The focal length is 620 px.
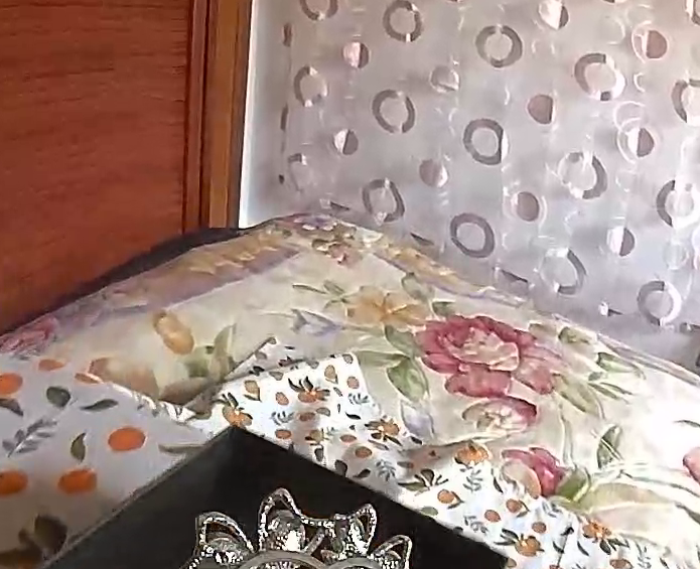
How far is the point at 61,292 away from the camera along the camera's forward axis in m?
1.05

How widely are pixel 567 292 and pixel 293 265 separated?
1.12 meters

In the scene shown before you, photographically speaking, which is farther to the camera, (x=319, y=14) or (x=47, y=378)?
(x=319, y=14)

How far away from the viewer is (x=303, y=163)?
7.445 feet

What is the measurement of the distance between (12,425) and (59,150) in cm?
78.7

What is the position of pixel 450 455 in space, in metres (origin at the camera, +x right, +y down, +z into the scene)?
(0.122, 0.197, 0.710)

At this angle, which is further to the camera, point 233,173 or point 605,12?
point 233,173

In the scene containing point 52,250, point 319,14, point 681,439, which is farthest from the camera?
point 319,14

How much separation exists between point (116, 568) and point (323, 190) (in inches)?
83.28

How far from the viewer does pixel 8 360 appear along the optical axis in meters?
0.38

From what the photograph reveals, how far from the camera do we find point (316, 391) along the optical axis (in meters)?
0.82

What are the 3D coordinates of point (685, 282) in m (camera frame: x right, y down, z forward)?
(1.067, -0.071, 1.780)

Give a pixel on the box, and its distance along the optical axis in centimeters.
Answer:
(83, 563), 18.0 centimeters

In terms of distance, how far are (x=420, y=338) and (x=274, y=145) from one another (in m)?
1.41

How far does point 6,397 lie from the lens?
33.8 cm

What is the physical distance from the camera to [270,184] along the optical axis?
2349 mm

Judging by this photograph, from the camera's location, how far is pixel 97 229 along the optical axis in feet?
3.61

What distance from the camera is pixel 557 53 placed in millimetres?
1775
